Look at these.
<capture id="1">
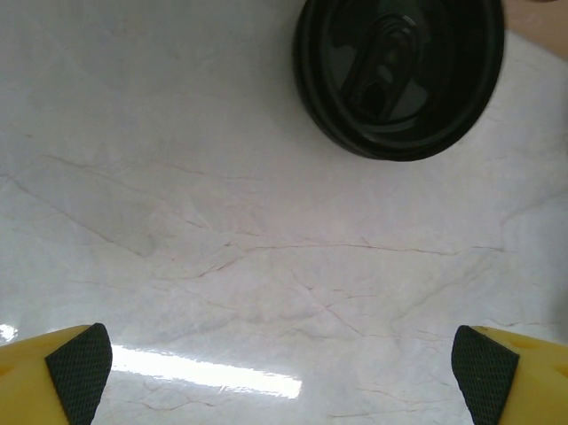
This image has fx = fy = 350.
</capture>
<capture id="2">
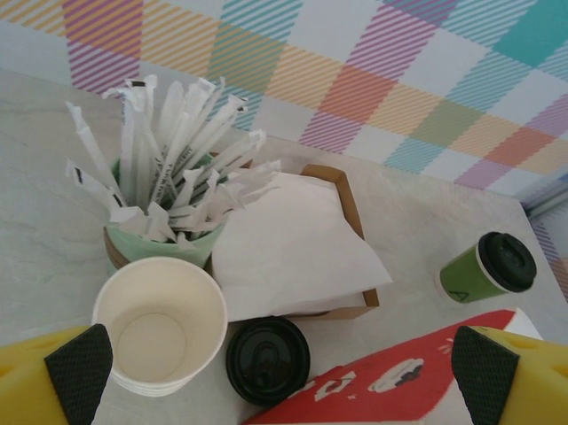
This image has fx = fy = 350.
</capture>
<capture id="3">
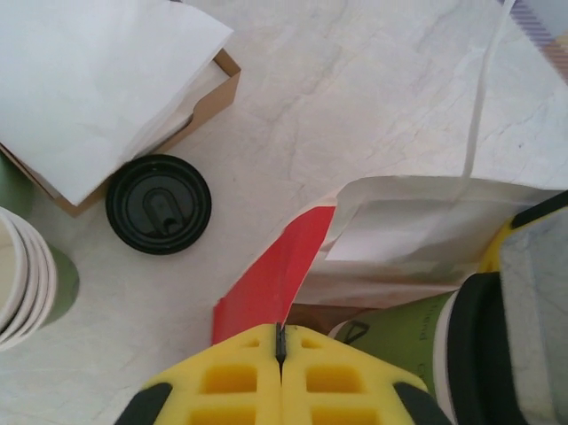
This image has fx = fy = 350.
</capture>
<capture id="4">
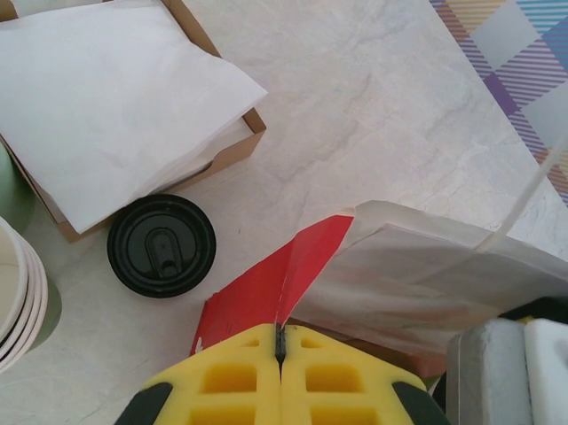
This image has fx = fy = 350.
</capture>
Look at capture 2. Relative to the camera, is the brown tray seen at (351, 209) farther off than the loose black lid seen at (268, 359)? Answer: yes
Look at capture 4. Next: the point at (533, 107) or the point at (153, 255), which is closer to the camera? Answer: Pretty sure it's the point at (153, 255).
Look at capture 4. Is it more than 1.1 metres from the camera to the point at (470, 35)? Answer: no
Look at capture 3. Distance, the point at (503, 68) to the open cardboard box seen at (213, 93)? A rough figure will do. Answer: 0.45 metres or so.
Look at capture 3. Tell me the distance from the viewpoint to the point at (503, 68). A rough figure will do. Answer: Depth: 0.52 metres.
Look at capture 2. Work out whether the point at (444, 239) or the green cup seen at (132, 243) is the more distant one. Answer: It's the point at (444, 239).
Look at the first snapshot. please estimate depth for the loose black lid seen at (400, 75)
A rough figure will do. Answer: Close to 0.16 metres.
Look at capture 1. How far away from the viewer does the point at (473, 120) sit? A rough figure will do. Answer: Depth: 0.15 metres.
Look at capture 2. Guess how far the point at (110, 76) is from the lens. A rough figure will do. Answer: 0.48 metres from the camera.
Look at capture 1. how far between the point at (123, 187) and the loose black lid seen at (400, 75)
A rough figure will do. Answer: They're about 0.13 metres apart.
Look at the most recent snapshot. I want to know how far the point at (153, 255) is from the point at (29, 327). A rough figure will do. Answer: ~0.13 metres
